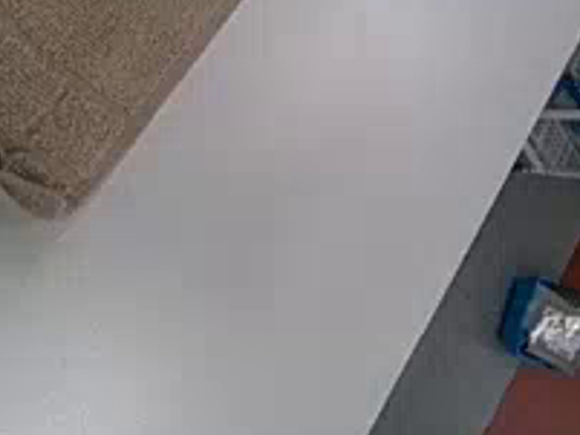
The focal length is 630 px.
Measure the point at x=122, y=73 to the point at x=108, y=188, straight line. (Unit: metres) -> 0.043 metres
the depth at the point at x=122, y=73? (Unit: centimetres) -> 21.9 centimetres
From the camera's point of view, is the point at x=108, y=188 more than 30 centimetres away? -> no
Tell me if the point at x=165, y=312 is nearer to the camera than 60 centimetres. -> yes
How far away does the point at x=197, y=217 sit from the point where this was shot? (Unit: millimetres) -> 250 millimetres
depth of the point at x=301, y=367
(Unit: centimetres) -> 29.9 centimetres
